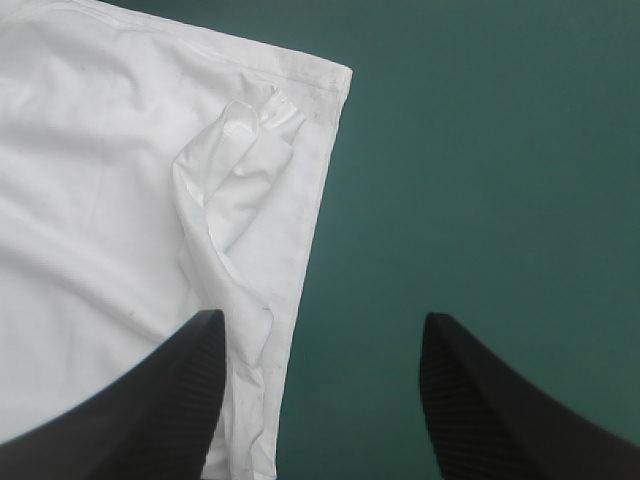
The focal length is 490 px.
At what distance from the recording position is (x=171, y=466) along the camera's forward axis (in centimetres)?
8.4

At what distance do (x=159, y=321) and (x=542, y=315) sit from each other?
28.1cm

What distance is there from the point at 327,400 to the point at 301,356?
0.035 m

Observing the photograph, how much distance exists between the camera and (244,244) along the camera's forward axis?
35.4 cm

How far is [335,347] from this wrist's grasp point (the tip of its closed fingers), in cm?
23.9

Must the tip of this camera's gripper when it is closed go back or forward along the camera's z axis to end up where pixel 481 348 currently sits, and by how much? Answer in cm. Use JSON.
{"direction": "back", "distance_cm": 2.2}

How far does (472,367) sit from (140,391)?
0.059 m

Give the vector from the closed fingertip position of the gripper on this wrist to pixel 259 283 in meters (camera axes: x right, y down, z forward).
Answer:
(-0.044, 0.015, 0.230)

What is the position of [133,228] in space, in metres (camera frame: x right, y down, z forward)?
(-0.128, 0.008, 0.344)

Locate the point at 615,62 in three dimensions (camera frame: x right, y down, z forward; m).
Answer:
(0.253, -0.132, 0.425)

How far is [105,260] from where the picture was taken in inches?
13.32

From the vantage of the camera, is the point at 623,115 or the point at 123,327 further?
the point at 623,115

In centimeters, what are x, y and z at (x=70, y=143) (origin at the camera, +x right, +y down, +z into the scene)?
(-17.3, -5.1, 34.8)

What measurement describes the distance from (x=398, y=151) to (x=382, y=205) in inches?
1.78

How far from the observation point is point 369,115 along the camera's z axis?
15.16 inches

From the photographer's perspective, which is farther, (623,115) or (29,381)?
(623,115)

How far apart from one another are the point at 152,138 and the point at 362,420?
24.9cm

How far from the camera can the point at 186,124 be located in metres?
0.361

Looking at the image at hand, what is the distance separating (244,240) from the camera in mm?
355

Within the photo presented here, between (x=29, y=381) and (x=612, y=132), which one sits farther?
(x=612, y=132)

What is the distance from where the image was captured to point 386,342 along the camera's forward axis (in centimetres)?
35.9

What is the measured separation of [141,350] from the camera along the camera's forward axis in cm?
33.2

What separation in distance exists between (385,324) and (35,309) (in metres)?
0.238

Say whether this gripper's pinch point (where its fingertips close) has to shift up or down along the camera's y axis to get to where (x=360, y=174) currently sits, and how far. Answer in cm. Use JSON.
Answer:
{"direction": "up", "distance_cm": 6.4}

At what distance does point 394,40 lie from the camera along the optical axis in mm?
398
